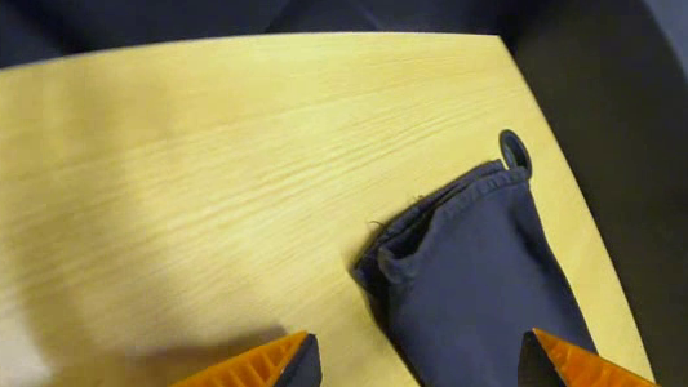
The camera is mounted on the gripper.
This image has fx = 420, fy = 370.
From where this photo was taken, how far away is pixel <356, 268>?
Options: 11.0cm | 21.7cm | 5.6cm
21.7cm

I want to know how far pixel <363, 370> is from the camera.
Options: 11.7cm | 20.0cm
20.0cm

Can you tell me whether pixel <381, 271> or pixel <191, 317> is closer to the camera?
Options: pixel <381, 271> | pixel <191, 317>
pixel <191, 317>

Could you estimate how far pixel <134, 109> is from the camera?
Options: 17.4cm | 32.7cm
17.4cm

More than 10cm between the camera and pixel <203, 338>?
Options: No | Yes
Yes

